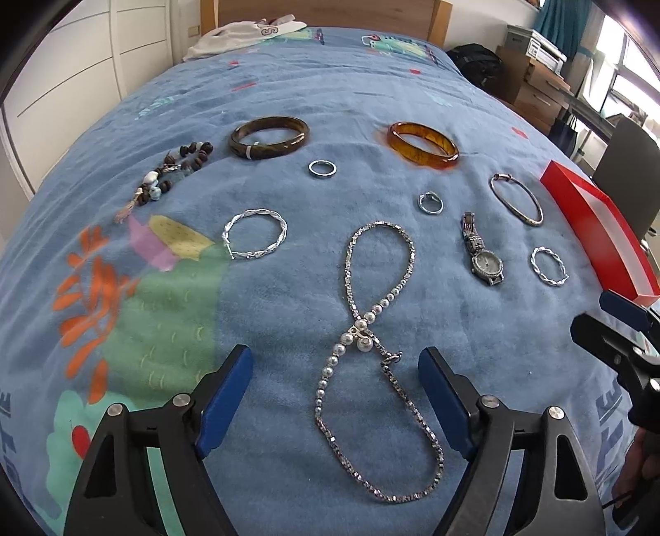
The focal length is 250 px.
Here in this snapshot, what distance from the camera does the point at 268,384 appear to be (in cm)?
10.5

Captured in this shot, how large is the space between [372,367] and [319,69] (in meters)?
0.559

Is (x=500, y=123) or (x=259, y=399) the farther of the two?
(x=500, y=123)

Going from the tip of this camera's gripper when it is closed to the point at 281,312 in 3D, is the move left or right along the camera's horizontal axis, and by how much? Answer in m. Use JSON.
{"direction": "left", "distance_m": 0.026}

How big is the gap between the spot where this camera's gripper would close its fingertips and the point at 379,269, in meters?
0.050

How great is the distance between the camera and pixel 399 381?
0.112m

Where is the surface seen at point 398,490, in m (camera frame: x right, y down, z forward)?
(0.028, 0.094, 0.083)

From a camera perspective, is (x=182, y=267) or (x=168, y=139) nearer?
(x=182, y=267)

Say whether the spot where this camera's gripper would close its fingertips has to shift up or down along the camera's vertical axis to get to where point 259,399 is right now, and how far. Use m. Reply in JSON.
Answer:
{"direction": "down", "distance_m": 0.018}

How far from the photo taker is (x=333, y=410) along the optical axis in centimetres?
10.3

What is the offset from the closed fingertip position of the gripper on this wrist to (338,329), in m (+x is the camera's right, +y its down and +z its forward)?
(0.002, -0.011, -0.008)

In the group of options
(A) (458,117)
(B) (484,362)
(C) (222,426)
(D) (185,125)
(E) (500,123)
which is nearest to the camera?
(C) (222,426)

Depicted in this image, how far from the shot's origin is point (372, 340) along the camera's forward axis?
0.121 metres

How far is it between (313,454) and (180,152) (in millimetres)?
255

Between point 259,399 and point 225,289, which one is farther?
point 225,289

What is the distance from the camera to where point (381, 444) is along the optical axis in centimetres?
9.6

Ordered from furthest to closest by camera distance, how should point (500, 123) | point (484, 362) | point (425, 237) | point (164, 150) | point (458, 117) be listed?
point (500, 123) → point (458, 117) → point (164, 150) → point (425, 237) → point (484, 362)

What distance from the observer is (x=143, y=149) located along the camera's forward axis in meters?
0.189

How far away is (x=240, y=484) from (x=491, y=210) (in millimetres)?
248

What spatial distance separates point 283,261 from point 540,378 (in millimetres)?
174

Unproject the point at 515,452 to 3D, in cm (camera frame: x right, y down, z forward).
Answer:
(9.9, 9.4, 8.8)

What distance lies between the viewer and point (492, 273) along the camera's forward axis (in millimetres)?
145

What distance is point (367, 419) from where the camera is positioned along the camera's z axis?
0.335 ft

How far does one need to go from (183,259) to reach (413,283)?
137 millimetres

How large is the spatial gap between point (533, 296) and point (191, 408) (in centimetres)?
20.4

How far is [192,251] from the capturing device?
0.446 ft

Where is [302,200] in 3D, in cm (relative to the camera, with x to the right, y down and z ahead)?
(-2.2, -5.4, 16.3)
